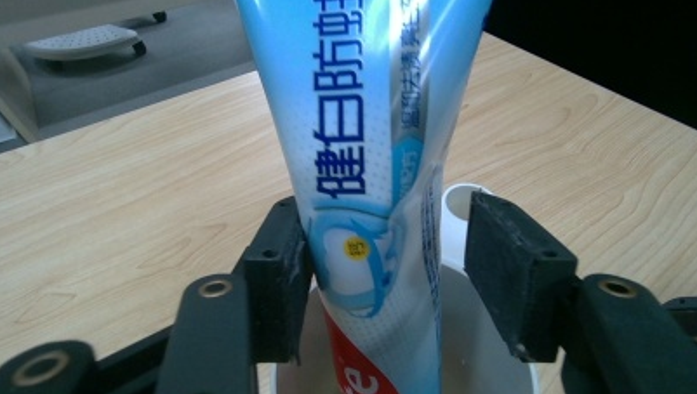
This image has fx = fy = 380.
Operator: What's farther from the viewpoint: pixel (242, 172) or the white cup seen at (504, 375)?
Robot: Pixel (242, 172)
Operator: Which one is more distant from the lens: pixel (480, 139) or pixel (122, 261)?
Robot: Pixel (480, 139)
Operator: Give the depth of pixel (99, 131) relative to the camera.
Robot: Approximately 351 millimeters
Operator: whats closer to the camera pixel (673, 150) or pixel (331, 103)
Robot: Pixel (331, 103)
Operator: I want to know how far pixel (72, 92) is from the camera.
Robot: Approximately 1599 millimeters
